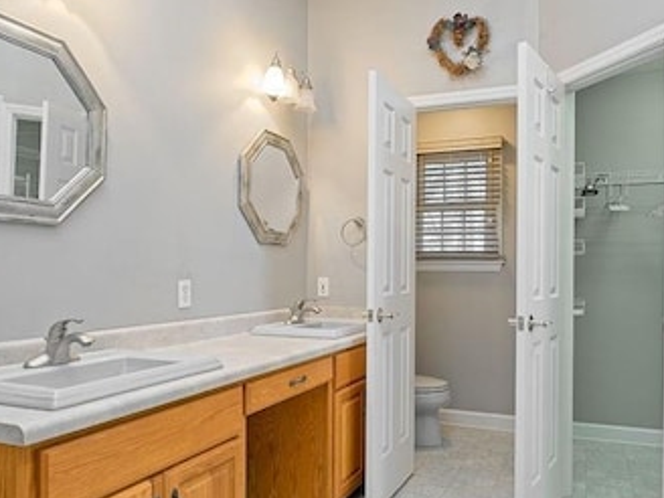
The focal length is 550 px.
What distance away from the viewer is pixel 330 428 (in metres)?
2.45

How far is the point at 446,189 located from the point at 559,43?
148 cm

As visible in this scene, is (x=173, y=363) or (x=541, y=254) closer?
(x=173, y=363)

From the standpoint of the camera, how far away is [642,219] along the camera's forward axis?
344cm

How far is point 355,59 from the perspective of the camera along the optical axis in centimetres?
345

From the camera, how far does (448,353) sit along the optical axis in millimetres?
3963

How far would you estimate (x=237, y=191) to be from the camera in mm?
2861

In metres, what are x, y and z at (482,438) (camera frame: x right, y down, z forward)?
(1.05, 1.31, 3.58)

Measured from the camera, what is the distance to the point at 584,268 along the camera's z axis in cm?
362

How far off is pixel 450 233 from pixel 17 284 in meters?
2.91

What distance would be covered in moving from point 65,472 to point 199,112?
175 centimetres

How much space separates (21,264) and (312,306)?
5.44ft

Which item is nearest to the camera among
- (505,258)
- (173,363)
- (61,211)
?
(173,363)

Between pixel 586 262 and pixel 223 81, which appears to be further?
pixel 586 262

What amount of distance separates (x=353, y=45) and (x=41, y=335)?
246 cm

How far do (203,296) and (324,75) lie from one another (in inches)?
66.2

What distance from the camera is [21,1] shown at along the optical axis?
1.87 metres

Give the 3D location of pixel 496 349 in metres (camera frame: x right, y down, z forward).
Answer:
(1.21, 0.73, 3.78)

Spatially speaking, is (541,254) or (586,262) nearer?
(541,254)

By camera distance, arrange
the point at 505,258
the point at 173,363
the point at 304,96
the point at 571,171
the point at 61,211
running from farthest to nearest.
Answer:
1. the point at 505,258
2. the point at 304,96
3. the point at 571,171
4. the point at 61,211
5. the point at 173,363

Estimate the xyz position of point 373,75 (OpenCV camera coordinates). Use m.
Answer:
(0.21, -0.78, 2.55)

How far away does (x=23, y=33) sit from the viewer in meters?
1.86

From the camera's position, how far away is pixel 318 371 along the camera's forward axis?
2.36 metres
